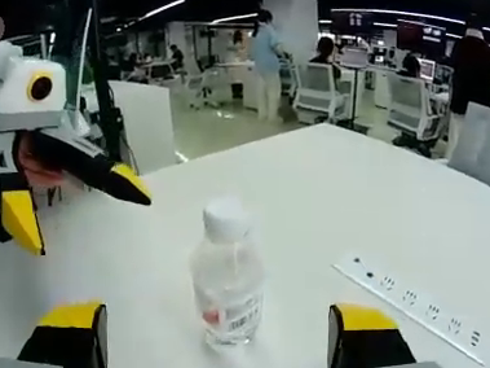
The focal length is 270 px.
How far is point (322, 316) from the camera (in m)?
0.278
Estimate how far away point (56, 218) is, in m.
0.492
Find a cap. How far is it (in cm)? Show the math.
Position in the image: (228, 222)
Opposite edges: (205, 222), (250, 217)
Size in pixels = sqrt((250 - 205)**2 + (222 - 217)**2) = 45 px
Actual size ~ 3.0 cm
Distance from the camera = focal length * actual size / size in pixels = 270 * 3.0 / 45 = 18.0 cm
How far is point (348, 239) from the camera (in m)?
0.396
